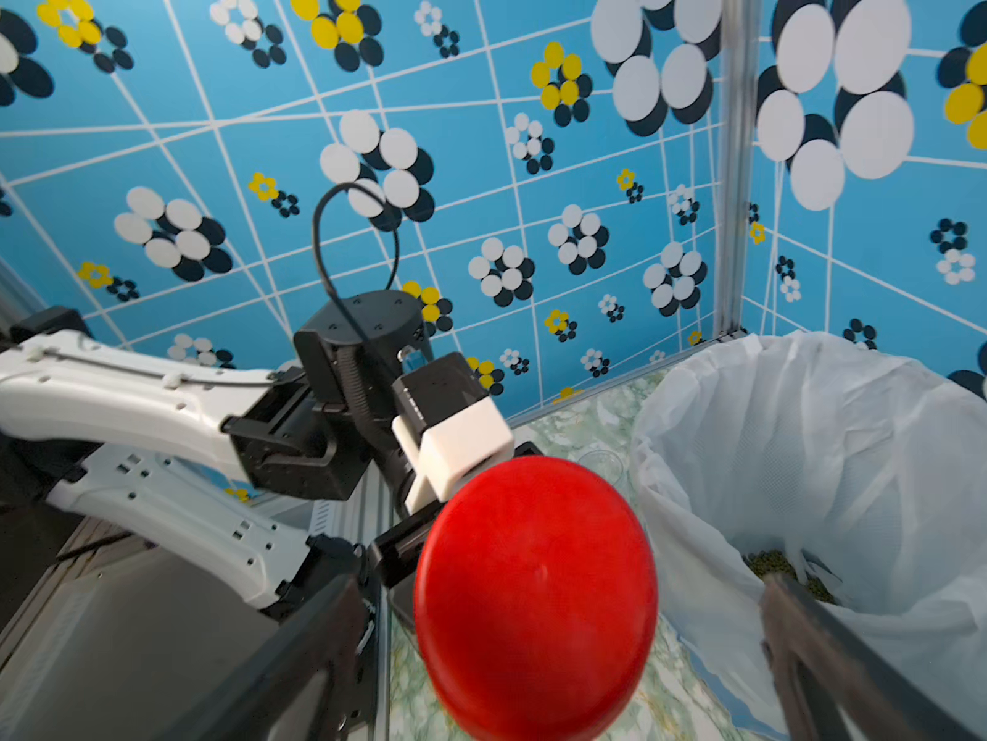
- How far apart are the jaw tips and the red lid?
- 0.7 cm
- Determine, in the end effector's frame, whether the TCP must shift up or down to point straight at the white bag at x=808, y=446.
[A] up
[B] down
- [B]
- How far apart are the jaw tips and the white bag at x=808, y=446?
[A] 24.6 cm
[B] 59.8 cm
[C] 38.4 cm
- [C]
